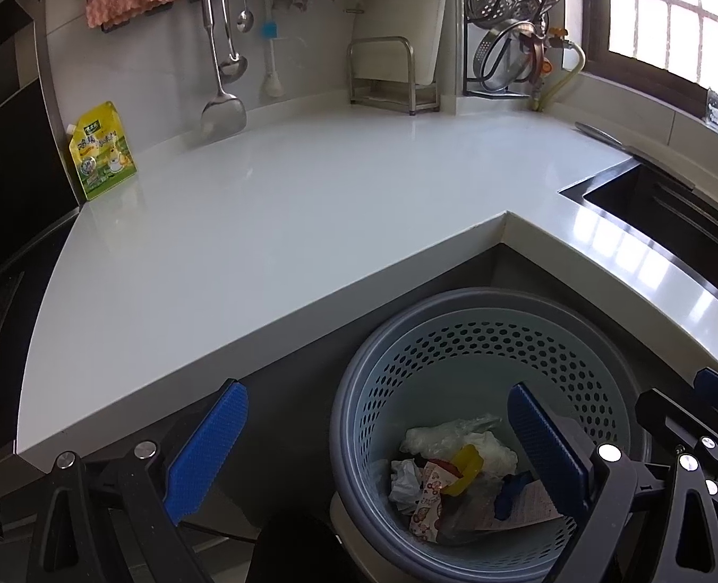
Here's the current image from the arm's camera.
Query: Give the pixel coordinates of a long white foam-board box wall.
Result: No long white foam-board box wall in this image.
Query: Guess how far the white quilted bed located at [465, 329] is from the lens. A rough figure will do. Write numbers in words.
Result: Can't see any white quilted bed.
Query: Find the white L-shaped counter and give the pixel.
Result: [299, 213]
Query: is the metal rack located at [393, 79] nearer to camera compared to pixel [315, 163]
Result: No.
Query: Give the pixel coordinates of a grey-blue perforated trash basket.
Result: [484, 322]
